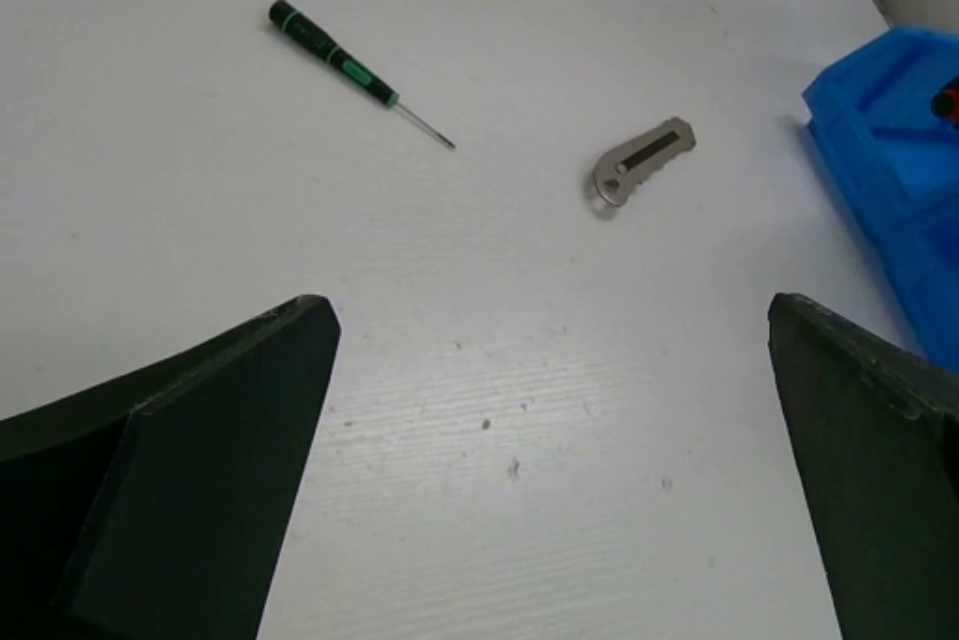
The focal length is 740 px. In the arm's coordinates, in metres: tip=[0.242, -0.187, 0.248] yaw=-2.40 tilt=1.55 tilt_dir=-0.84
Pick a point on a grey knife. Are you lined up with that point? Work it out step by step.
Grey knife: at (644, 160)
Going straight down, the gripper lands at: (353, 571)
Offset right in the image ≈ 0.154 m
Offset up in the image ≈ 0.286 m
Image right, in the arm's axes = (cos(yaw), sin(yaw)) = (cos(-2.40), sin(-2.40)) = (-0.737, -0.675)
Image up, in the arm's axes = (-sin(yaw), cos(yaw)) = (0.675, -0.737)
Move = offset right × image right + offset up × image up = 0.154 × (-0.737, -0.675) + 0.286 × (0.675, -0.737) = (0.080, -0.315) m
New position = tip + move = (0.242, -0.187) + (0.080, -0.315) = (0.322, -0.502) m
Distance to move = √(0.080² + (-0.315)²) = 0.325 m
Lined up (within 0.02 m)? 0.325 ≥ 0.02, so no
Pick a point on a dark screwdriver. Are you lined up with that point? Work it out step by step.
Dark screwdriver: at (336, 49)
Going straight down, the gripper lands at: (353, 571)
Offset right in the image ≈ -0.068 m
Offset up in the image ≈ 0.301 m
Image right, in the arm's axes = (cos(yaw), sin(yaw)) = (cos(-2.40), sin(-2.40)) = (-0.737, -0.675)
Image up, in the arm's axes = (-sin(yaw), cos(yaw)) = (0.675, -0.737)
Move = offset right × image right + offset up × image up = -0.068 × (-0.737, -0.675) + 0.301 × (0.675, -0.737) = (0.253, -0.176) m
New position = tip + move = (0.242, -0.187) + (0.253, -0.176) = (0.495, -0.363) m
Distance to move = √(0.253² + (-0.176)²) = 0.308 m
Lined up (within 0.02 m)? 0.308 ≥ 0.02, so no
